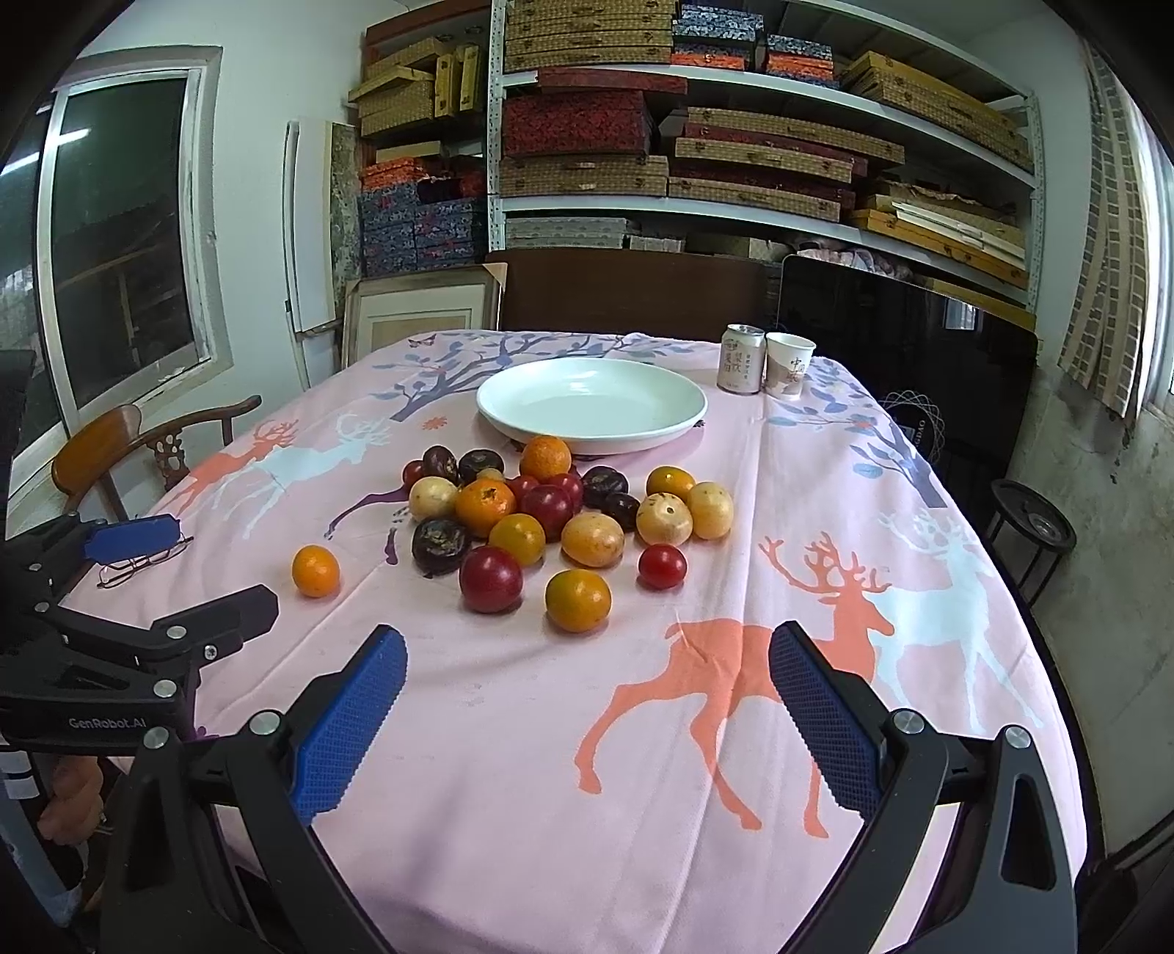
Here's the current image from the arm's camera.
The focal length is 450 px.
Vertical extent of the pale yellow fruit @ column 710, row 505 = 0.034 metres.
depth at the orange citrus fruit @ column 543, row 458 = 0.365 metres.
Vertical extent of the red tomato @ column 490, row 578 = 0.032 metres.
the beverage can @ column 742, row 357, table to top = 0.092 metres.
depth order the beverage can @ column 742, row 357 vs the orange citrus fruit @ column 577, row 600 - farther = The beverage can.
